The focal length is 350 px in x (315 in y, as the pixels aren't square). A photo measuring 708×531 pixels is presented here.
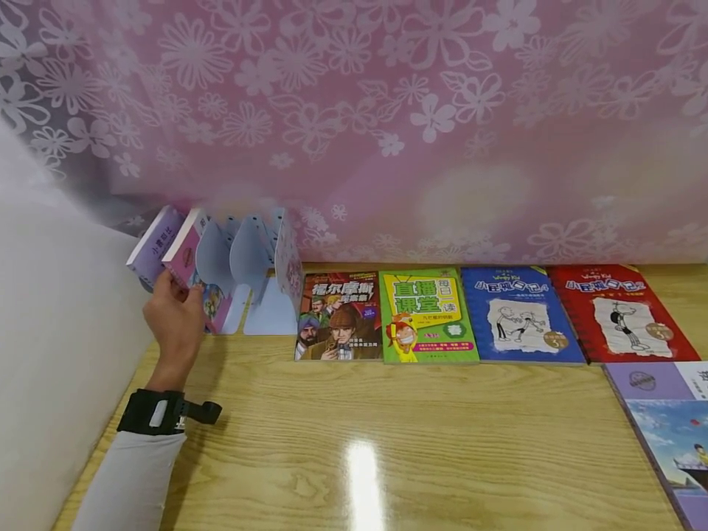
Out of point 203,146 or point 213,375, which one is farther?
point 213,375

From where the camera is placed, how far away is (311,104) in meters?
0.420

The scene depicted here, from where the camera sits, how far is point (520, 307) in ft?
2.021

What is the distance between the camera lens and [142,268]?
0.493m

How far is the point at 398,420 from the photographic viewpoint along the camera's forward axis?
19.89 inches

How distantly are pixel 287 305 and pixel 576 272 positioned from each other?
0.525 metres

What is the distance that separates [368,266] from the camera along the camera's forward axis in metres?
0.707

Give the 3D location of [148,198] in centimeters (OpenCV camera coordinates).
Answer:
(-33.8, -12.1, 56.1)

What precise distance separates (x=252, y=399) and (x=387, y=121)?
1.578 feet

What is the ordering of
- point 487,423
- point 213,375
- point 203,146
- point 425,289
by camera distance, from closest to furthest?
point 203,146
point 487,423
point 213,375
point 425,289

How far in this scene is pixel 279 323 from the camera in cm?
62.1

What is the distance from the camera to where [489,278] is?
669 mm

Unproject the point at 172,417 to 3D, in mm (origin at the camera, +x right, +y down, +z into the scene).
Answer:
(-221, 206, 419)

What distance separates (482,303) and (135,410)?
1.791 feet

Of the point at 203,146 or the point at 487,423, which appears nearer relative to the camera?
the point at 203,146

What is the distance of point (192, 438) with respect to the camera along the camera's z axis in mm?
497

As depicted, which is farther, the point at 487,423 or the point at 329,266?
the point at 329,266

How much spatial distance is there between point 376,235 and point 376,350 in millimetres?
211

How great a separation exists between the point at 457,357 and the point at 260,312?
0.350 metres

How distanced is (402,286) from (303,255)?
7.75 inches

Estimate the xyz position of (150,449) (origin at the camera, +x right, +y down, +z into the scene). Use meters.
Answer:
(-0.235, 0.236, 0.393)

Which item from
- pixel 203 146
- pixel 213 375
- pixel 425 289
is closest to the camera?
pixel 203 146

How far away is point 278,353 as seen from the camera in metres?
0.585
